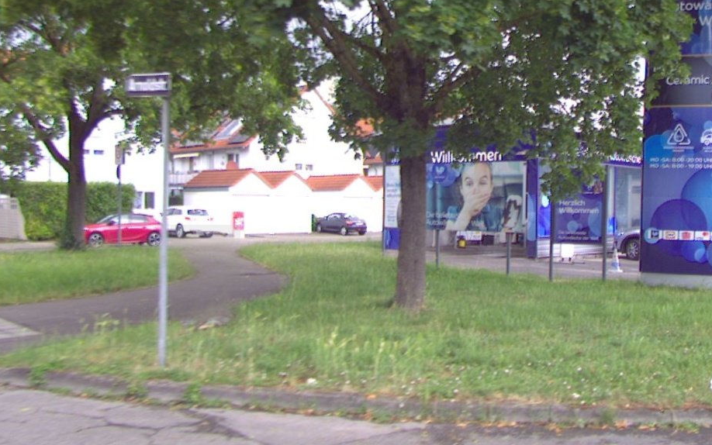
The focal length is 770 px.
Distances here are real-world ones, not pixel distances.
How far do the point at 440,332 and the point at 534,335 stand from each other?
1.27m

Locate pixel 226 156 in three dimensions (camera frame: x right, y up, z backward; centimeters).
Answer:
(-910, 449, -5580)

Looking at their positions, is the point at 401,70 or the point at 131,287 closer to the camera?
the point at 401,70

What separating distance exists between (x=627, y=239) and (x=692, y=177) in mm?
10637

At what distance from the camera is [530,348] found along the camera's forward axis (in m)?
7.53

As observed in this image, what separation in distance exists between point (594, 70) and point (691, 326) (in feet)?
10.6

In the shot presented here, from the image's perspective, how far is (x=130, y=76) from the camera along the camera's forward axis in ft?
24.2

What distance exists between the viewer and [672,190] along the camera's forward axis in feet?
48.8

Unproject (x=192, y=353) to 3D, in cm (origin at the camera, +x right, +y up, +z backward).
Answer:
(-151, -119, -735)

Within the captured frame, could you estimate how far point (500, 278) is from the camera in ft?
51.7

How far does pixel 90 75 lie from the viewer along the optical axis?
1788 centimetres

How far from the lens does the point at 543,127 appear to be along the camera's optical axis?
9.29 meters

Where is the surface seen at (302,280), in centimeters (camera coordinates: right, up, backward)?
(-93, -99, -1378)

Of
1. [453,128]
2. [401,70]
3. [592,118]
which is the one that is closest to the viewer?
[401,70]

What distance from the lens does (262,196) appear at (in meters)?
47.5

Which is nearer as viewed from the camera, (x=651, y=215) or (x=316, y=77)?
(x=316, y=77)

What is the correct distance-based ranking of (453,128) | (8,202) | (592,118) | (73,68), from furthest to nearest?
(8,202), (73,68), (453,128), (592,118)

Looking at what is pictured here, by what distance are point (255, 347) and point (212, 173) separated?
139ft

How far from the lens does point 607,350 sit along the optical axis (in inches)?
299

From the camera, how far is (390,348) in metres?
7.29

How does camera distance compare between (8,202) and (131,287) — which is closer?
(131,287)

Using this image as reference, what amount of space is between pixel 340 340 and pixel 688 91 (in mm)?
10802

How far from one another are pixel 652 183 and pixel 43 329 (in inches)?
447
